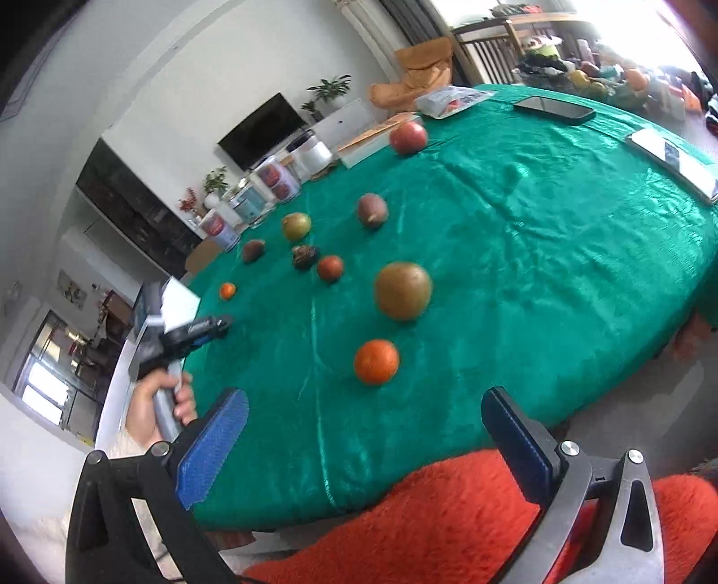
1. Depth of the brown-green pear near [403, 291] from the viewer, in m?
0.215 metres
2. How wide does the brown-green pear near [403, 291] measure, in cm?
4.9 centimetres
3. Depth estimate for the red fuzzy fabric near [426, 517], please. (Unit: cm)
10.6 centimetres
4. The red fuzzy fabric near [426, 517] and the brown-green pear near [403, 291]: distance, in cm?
16.0 centimetres
